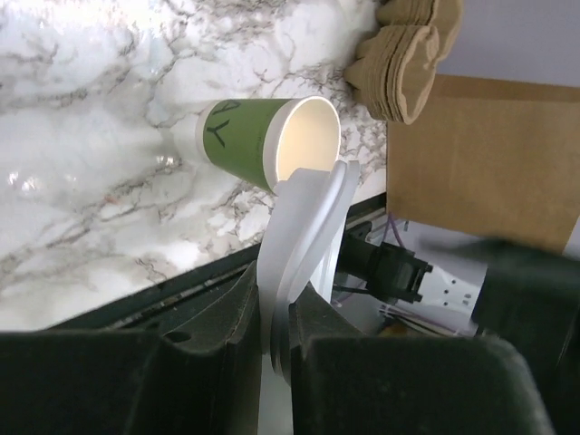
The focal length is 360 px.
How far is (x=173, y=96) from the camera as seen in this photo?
297 millimetres

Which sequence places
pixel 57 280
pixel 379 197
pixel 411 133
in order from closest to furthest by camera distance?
pixel 57 280
pixel 411 133
pixel 379 197

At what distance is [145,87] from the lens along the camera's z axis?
27.6 cm

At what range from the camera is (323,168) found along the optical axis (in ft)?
1.044

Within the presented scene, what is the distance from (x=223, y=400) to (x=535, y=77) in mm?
796

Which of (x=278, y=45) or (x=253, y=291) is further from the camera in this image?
(x=278, y=45)

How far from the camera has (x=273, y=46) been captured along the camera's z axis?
1.207 ft

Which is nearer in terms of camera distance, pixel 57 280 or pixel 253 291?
pixel 253 291

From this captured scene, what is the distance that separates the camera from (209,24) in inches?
11.92

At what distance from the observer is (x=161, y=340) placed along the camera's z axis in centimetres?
3.3

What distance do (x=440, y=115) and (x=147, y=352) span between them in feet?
2.044

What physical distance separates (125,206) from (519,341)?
295mm

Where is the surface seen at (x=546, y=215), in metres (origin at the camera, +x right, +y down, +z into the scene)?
(0.410, -0.011, 0.568)

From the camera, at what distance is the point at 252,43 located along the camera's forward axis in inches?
13.60

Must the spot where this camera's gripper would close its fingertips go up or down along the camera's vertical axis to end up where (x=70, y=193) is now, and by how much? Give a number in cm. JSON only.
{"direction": "up", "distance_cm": 3.9}

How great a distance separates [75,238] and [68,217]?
0.019 metres

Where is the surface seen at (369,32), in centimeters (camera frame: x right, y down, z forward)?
(10.9, -27.0, 50.1)

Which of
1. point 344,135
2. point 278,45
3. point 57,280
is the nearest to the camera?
point 57,280

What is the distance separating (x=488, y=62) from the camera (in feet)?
2.234

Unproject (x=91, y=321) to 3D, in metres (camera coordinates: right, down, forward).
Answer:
(-0.173, 0.086, 0.303)

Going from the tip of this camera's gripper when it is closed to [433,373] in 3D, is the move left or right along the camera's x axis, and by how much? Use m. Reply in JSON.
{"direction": "right", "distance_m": 0.019}

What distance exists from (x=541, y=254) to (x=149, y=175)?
287 millimetres

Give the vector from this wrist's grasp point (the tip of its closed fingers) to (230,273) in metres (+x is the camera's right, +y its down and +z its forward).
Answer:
(-0.068, 0.043, 0.279)

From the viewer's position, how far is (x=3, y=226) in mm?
230

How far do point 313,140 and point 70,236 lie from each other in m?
0.206

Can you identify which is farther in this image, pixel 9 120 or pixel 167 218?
pixel 167 218

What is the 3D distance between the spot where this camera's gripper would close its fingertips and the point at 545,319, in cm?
15.7
